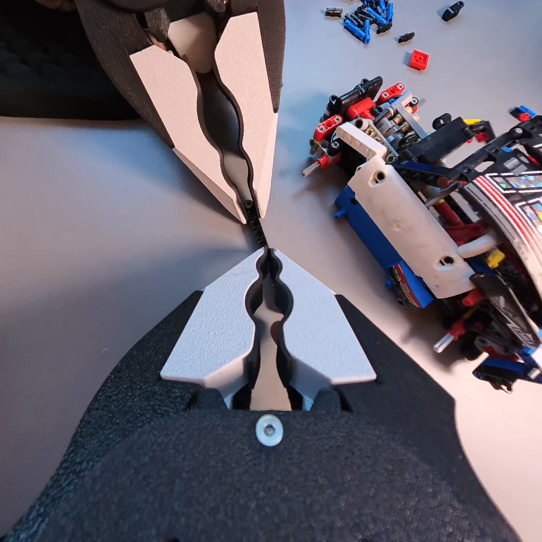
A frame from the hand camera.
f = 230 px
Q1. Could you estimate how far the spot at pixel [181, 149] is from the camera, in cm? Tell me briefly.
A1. In camera coordinates, the spot at pixel [181, 149] has a depth of 13.1 centimeters.

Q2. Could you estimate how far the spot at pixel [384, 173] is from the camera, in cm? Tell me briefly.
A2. In camera coordinates, the spot at pixel [384, 173] has a depth of 13.9 centimeters.

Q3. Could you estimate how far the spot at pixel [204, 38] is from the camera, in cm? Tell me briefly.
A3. In camera coordinates, the spot at pixel [204, 38] has a depth of 12.4 centimeters.

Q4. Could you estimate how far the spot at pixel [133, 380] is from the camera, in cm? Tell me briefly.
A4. In camera coordinates, the spot at pixel [133, 380] has a depth of 6.3 centimeters.

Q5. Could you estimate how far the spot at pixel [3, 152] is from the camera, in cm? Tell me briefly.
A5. In camera coordinates, the spot at pixel [3, 152] has a depth of 16.5 centimeters.

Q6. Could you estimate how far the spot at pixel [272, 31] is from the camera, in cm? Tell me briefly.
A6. In camera coordinates, the spot at pixel [272, 31] has a depth of 11.2 centimeters.

